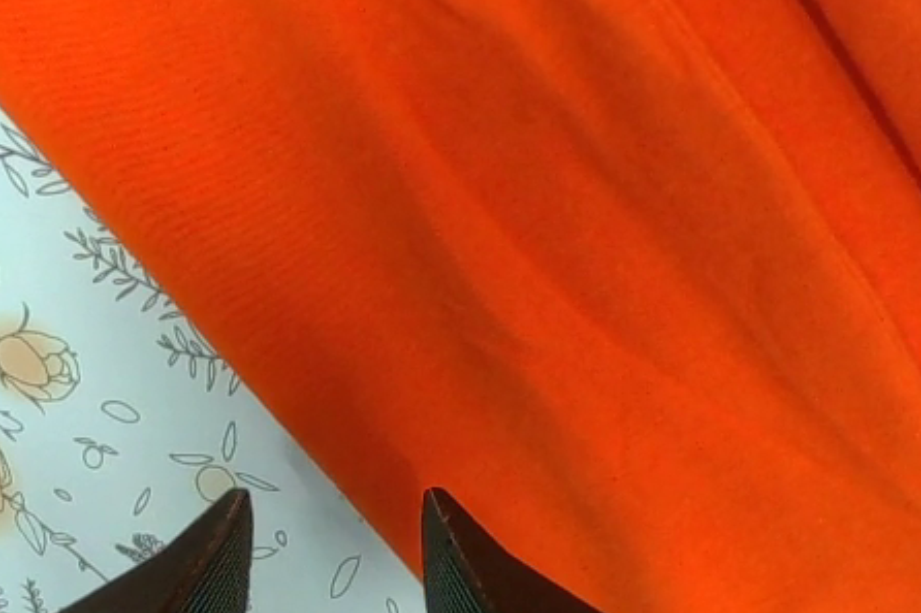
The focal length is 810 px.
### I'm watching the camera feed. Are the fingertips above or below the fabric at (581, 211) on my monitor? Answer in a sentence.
The fingertips appear below the fabric at (581, 211) in the image.

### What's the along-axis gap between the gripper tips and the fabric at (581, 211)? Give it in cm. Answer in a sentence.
The gripper's remaining advance to be level with the fabric at (581, 211) is 3.2cm.

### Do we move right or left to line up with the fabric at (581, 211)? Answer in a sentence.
With the gripper as reference, the fabric at (581, 211) sits to the right.

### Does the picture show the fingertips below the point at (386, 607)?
No.

